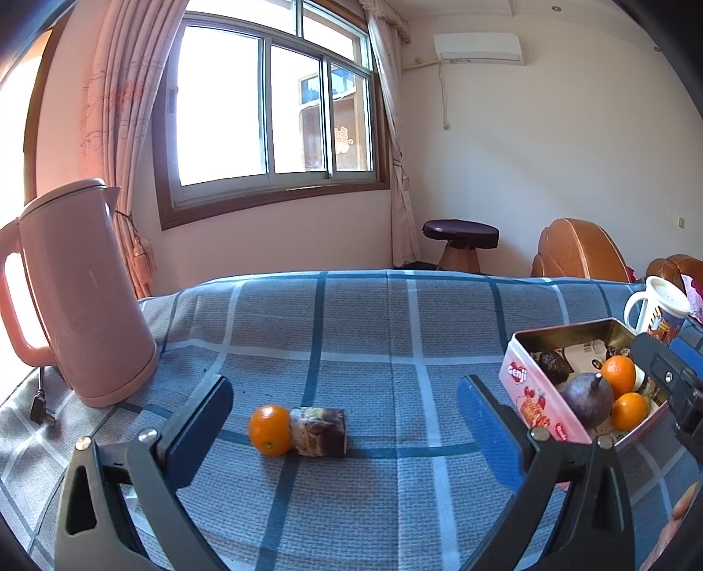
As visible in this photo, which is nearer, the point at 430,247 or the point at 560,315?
the point at 560,315

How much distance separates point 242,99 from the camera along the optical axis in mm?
1005

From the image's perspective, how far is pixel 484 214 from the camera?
207.3 centimetres

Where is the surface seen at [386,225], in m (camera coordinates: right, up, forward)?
(0.376, 0.659, 2.261)

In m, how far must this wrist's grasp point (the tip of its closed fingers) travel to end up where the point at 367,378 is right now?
0.120

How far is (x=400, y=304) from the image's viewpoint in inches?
11.54

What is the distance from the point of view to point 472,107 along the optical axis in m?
1.697

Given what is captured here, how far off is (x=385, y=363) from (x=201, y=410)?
19.9 centimetres

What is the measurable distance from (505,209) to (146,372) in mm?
2527

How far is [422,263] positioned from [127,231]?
2355 mm

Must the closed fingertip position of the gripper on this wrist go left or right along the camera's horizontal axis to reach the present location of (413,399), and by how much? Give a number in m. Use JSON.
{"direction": "right", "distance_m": 0.060}

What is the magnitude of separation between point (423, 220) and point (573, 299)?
7.595 feet

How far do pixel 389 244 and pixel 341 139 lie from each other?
1023 mm

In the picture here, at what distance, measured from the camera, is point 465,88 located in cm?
163.5

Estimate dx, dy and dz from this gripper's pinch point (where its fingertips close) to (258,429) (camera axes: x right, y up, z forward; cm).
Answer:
(-5.9, -5.4, 3.4)

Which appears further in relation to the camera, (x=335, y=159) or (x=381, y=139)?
(x=381, y=139)

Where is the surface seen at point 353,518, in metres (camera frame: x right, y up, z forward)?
(0.006, -0.133, 0.125)

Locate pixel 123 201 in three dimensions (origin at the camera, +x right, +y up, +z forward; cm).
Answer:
(-69.9, 31.4, 59.6)

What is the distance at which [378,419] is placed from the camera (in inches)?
7.89

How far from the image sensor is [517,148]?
1652mm

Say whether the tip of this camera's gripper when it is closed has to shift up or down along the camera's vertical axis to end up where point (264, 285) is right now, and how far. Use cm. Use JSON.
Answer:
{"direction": "up", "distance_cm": 5.4}

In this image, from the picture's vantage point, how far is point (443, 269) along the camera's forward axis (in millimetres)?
1982

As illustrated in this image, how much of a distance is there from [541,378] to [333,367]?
18.8cm

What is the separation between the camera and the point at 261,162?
1223 mm

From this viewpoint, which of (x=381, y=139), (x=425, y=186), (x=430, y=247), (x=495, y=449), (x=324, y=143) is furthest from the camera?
(x=430, y=247)

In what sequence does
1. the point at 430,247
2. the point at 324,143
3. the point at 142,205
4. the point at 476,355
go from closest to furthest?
the point at 476,355
the point at 142,205
the point at 324,143
the point at 430,247
